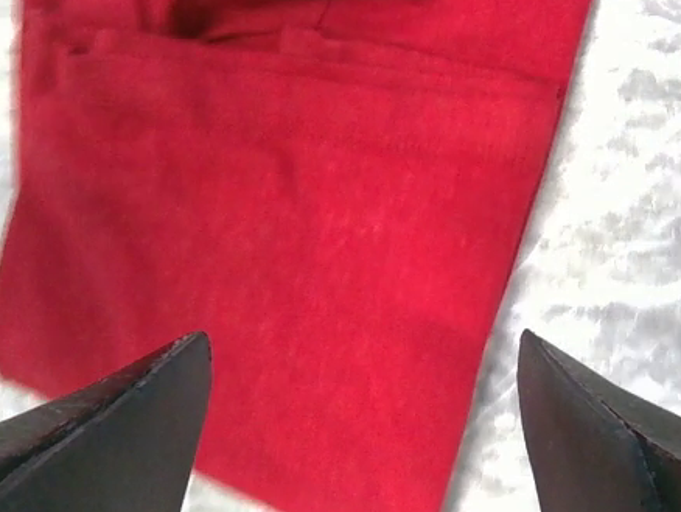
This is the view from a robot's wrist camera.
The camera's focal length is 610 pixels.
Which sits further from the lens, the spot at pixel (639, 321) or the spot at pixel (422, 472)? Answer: the spot at pixel (422, 472)
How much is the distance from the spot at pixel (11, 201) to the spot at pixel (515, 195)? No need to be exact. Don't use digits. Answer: two hundred fifty-nine millimetres
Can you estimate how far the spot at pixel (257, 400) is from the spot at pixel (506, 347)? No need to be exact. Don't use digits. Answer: one hundred eight millimetres
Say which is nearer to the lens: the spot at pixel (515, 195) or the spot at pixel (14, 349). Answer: the spot at pixel (515, 195)
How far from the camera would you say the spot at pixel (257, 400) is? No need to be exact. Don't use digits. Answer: two hundred sixty-six millimetres
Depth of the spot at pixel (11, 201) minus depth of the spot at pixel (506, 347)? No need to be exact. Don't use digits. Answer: eighty-nine millimetres
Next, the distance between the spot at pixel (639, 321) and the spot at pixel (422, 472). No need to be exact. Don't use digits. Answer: one hundred seven millimetres
